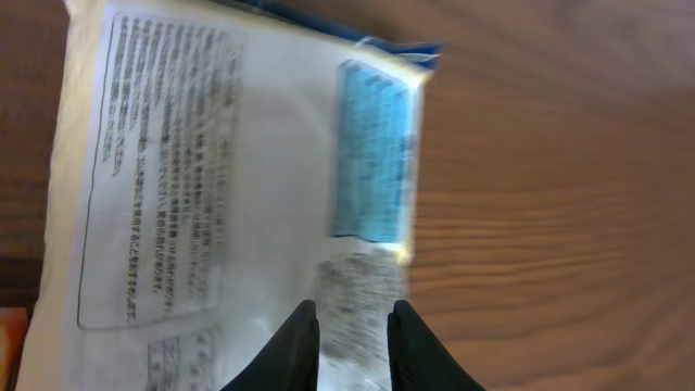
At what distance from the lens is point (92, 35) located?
0.11 metres

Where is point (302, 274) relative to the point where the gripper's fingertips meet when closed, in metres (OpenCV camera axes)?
(-0.018, -0.002, 0.050)

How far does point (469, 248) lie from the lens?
0.19 meters

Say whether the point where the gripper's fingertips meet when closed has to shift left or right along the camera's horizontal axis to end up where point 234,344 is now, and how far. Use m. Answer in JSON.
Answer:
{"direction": "left", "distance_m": 0.042}

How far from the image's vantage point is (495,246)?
19.5 centimetres

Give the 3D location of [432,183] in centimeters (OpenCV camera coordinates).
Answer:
(4.2, -0.7, 18.0)

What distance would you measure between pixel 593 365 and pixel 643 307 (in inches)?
2.88

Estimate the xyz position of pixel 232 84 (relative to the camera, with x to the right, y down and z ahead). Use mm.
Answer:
(-44, -42, 132)

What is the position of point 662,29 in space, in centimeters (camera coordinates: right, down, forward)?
(28.1, -14.9, 31.3)

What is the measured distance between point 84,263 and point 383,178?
116mm

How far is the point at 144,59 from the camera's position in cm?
11.8

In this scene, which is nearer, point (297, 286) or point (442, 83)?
point (297, 286)

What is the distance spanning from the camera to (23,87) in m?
0.11

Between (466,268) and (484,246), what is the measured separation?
0.71 inches

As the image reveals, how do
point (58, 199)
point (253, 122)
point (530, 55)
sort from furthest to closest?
point (530, 55) → point (253, 122) → point (58, 199)

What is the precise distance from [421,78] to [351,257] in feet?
0.32

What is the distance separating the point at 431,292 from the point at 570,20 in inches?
8.73

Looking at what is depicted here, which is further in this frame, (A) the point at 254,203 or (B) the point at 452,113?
(B) the point at 452,113

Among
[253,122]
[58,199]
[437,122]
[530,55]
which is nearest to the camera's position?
[58,199]

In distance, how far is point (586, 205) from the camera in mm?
237

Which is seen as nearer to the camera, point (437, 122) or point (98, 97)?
point (98, 97)

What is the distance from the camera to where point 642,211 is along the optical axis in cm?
26.9

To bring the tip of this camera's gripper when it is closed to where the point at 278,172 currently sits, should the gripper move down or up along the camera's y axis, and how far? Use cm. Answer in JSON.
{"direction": "up", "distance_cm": 4.3}

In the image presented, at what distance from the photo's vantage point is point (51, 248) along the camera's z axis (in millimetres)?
109

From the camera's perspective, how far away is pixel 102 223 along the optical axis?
0.372 ft

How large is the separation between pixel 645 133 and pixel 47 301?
1.264 ft

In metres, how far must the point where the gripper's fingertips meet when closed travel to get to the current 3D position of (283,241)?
0.06
